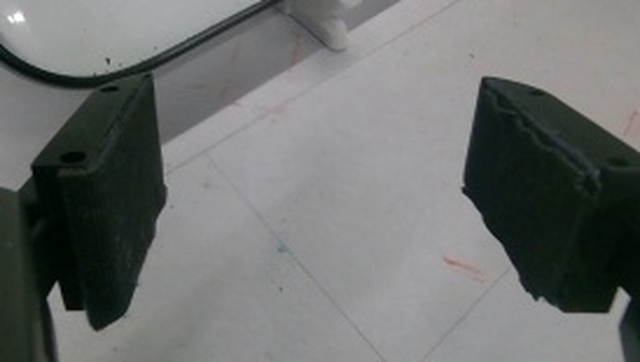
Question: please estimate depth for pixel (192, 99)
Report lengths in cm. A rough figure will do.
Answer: 18 cm from the camera.

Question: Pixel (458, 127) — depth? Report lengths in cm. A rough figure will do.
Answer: Roughly 19 cm from the viewpoint.

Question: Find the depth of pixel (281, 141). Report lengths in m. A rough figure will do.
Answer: Roughly 0.18 m.

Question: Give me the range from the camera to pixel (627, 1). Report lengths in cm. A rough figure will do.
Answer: It's 26 cm away.

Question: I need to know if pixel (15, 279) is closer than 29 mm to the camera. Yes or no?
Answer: no

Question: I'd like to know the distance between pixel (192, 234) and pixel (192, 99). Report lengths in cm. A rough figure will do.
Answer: Approximately 5 cm.

